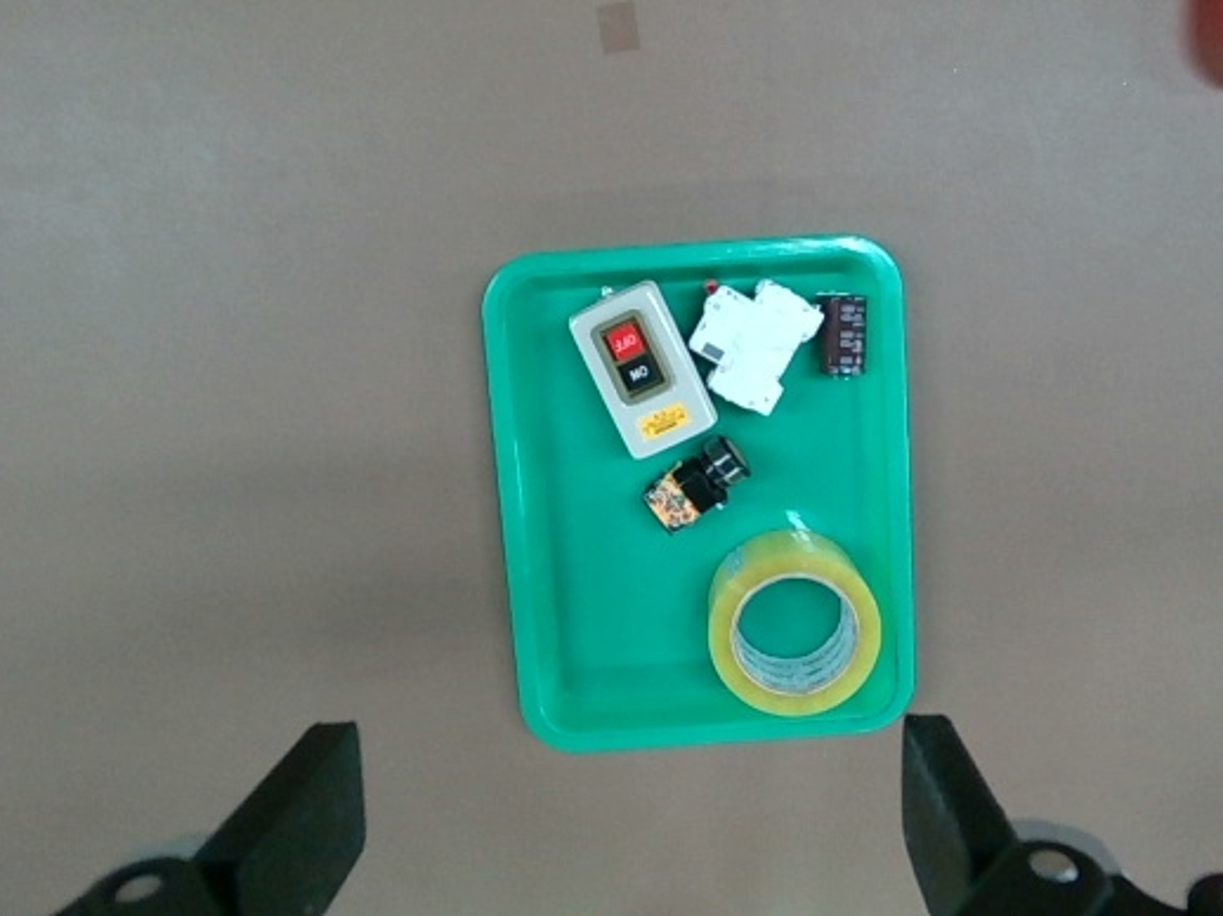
- Grasp planning: width of the green tray?
- 0.266 m
- Find the depth of the green tray.
- 0.625 m
- From this photo, how wide is the tape near <777, 685>?
- 0.109 m
- How far from the camera would you say the tape near <777, 685> is?
- 0.597 m
